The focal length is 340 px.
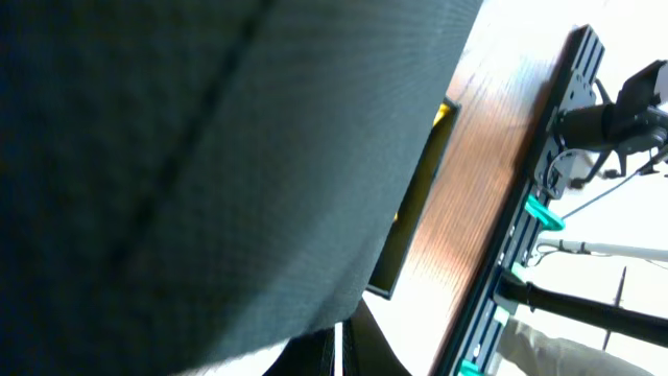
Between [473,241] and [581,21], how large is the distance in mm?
445

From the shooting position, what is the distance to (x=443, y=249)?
0.419m

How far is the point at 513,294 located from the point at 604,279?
205.8cm

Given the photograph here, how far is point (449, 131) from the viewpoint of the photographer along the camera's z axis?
32.5 centimetres

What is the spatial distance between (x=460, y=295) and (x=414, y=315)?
7.5 cm

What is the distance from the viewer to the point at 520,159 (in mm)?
489

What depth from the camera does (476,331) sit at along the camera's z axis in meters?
0.415

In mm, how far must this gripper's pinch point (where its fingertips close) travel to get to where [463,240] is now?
379

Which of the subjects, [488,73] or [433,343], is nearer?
[433,343]

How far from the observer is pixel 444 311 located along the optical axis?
41.6 centimetres

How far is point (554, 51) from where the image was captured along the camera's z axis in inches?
21.02

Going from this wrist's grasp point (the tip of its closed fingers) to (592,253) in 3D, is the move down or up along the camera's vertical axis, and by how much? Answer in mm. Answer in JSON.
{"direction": "down", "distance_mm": 250}

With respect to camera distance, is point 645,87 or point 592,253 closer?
point 645,87

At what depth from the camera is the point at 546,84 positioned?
52.2cm

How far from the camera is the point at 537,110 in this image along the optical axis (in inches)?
20.07

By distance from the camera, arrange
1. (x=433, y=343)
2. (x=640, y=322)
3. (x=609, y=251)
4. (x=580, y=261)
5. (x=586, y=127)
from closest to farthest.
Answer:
(x=640, y=322) → (x=433, y=343) → (x=586, y=127) → (x=609, y=251) → (x=580, y=261)

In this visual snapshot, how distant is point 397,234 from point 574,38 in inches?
20.22

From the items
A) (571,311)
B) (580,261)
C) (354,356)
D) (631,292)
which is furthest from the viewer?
(631,292)

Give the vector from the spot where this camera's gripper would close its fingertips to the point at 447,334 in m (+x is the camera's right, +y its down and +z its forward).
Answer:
(0.137, 0.147, 0.322)

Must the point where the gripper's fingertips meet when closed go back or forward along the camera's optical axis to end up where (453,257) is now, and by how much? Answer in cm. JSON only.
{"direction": "forward", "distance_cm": 33.1}

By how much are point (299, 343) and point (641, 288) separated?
9.151 feet

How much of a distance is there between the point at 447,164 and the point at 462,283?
0.503 feet

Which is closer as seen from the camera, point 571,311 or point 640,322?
point 640,322

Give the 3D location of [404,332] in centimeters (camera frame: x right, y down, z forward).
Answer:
(7.8, 16.6, 38.9)

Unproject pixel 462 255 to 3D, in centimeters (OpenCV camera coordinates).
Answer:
(16.1, 8.6, 43.3)

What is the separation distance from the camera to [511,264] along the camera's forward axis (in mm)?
447

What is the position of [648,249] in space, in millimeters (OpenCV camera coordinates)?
(1208, 236, 1301)
